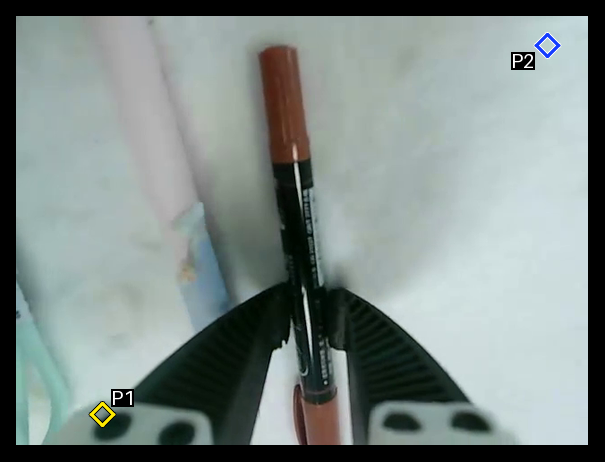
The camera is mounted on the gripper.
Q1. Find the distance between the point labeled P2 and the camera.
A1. 87 mm

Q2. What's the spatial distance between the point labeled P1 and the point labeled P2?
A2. 118 mm

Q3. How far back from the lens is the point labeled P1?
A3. 77 mm

